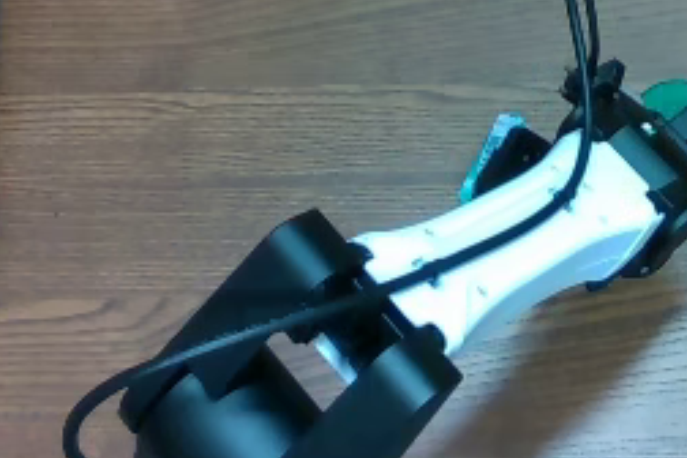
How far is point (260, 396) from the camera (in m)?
0.486
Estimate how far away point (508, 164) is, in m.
0.782
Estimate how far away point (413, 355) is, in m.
0.459
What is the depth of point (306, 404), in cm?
49.8
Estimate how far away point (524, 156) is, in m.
0.786
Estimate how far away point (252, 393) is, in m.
0.485
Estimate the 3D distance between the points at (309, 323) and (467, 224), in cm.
7.7
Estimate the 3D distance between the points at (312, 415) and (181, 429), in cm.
5.0
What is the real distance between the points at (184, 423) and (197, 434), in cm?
0.7
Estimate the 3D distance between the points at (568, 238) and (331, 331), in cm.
11.5
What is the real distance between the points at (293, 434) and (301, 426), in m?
0.006
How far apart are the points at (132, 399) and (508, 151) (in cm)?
33.8
